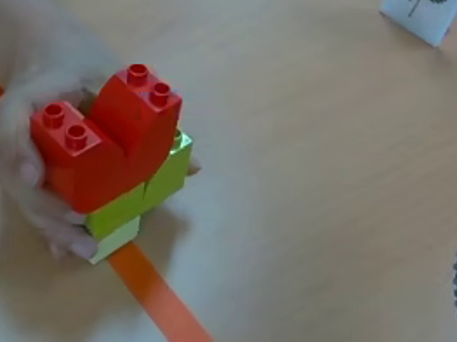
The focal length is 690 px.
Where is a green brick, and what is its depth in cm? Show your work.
Position in the image: (167, 181)
Endpoints: (149, 208), (191, 140)
Size in pixels = √((191 − 149)² + (208 − 140)²) = 80 px
Actual size ≈ 4.3 cm
Distance = focal length × actual size ÷ size in pixels = 690 × 4.3 ÷ 80 = 37.1 cm
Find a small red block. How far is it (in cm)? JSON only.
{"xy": [86, 164], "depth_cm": 30.3}
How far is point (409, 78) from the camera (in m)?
0.510
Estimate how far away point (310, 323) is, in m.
0.365
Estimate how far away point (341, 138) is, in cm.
46.1
